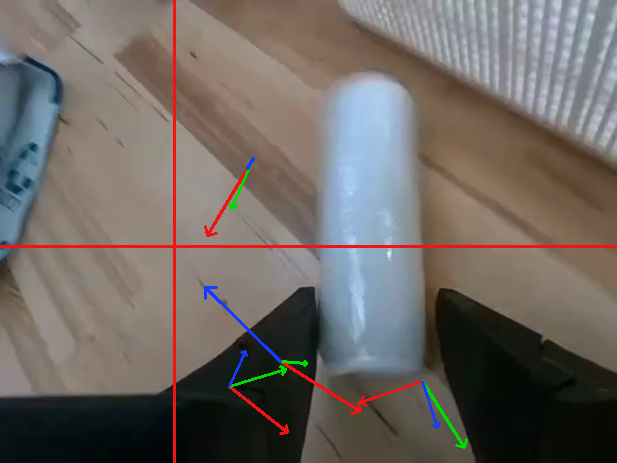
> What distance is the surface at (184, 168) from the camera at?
approx. 16.3 cm
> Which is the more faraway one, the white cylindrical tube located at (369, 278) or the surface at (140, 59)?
the surface at (140, 59)
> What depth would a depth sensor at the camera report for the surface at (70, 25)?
approx. 23.4 cm
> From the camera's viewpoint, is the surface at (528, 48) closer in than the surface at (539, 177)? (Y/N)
Y
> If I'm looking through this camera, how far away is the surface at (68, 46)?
approx. 22.6 cm
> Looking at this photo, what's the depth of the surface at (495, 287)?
approx. 10.6 cm
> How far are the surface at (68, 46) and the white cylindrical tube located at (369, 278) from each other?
approx. 21.6 cm
